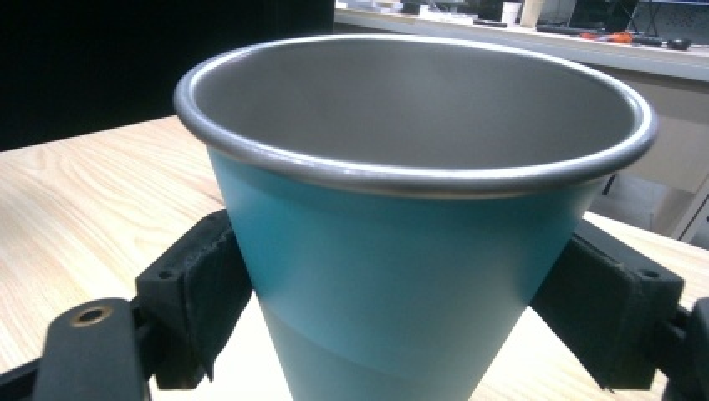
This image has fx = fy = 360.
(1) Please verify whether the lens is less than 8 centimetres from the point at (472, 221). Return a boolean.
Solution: true
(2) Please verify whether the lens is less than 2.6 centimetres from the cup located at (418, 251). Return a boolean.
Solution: false
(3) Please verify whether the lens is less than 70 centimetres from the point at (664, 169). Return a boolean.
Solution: false
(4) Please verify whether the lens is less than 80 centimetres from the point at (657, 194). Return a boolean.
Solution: false
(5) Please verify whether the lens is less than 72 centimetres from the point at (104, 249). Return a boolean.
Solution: true
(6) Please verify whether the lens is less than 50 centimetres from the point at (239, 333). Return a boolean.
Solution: true
